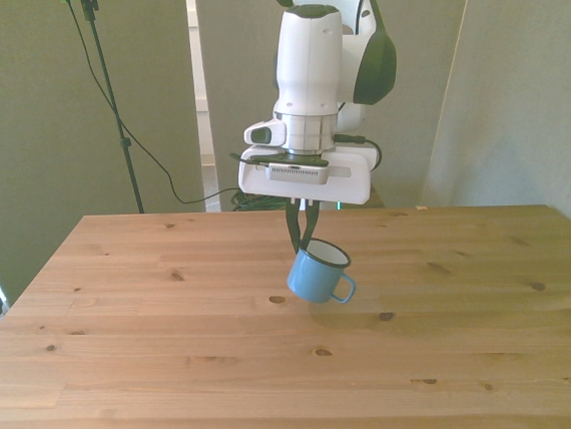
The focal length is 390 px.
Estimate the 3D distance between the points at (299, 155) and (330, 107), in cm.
7.6
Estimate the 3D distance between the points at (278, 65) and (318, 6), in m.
0.084
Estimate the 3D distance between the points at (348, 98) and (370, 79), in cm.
4.4
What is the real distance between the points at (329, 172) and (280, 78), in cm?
14.6
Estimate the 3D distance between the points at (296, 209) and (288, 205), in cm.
1.4
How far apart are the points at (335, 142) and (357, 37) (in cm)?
15.9
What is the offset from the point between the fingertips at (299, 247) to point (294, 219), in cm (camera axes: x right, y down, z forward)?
-1.1, -4.5, -3.1
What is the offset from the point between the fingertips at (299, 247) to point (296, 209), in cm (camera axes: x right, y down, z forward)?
-0.9, -5.8, -3.8
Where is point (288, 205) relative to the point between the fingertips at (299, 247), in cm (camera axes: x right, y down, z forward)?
-2.1, -6.5, -3.7
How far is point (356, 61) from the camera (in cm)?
56.0
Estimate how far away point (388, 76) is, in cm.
56.6
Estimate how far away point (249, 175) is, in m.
0.606
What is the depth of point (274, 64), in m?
0.569
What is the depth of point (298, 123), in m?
0.527
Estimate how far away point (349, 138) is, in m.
0.554
